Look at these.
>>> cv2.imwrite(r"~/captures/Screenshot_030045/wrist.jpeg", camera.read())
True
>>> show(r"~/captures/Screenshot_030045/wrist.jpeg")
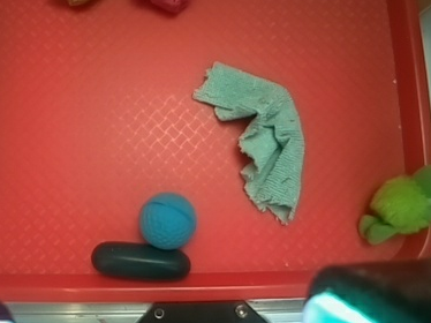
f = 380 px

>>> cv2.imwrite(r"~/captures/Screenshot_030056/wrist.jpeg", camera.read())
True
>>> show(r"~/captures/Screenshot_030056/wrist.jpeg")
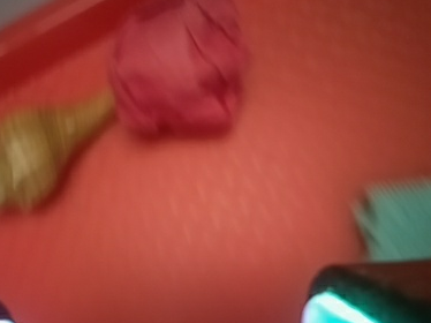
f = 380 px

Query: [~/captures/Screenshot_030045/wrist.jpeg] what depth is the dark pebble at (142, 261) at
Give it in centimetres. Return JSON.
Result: {"answer_cm": 25.9}
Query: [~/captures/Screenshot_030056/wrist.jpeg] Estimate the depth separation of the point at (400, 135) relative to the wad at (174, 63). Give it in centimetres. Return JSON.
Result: {"answer_cm": 2.7}
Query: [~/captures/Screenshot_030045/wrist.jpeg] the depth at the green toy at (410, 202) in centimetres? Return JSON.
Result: {"answer_cm": 28.5}
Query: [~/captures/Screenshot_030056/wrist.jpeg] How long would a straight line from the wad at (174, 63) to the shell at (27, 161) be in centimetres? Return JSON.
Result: {"answer_cm": 6.1}
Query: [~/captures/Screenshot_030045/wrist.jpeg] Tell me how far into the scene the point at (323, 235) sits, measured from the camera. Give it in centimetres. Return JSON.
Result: {"answer_cm": 30.1}
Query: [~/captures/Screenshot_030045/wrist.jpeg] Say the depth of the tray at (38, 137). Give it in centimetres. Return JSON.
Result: {"answer_cm": 28.3}
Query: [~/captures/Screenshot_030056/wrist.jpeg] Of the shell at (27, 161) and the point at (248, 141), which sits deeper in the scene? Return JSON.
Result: {"answer": "point at (248, 141)"}
